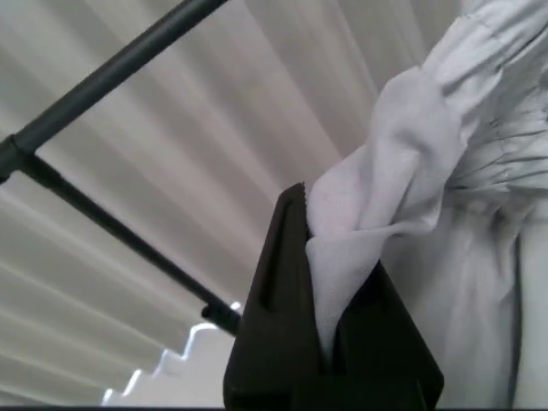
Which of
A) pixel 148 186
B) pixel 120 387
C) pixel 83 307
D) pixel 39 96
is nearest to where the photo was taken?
pixel 39 96

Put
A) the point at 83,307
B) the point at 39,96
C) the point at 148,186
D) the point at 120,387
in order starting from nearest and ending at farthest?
the point at 39,96 < the point at 148,186 < the point at 83,307 < the point at 120,387

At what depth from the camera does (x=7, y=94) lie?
922mm

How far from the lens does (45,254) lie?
1.202 meters

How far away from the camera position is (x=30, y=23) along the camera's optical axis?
857 millimetres

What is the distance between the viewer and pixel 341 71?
111.5cm

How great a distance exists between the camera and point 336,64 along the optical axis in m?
1.098

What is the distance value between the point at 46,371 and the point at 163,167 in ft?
3.352

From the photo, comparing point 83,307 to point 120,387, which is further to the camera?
point 120,387

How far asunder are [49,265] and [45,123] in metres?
1.013

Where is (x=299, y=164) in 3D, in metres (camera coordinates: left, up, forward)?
(-0.090, 0.139, 1.277)

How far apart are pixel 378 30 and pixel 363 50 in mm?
68

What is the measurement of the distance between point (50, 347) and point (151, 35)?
4.787 feet

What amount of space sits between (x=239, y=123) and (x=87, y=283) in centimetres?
78.6

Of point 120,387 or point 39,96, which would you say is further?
point 120,387

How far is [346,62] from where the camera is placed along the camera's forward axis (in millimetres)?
1100

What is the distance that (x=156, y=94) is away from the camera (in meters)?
1.025

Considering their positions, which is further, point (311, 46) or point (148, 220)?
point (148, 220)

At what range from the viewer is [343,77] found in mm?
1126

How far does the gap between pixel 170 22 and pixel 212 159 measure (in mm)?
819

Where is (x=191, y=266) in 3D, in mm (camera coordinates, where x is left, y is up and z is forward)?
(302, -224, 1363)

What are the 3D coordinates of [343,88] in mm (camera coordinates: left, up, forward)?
(-217, 365, 1151)

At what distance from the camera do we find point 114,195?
1142 mm
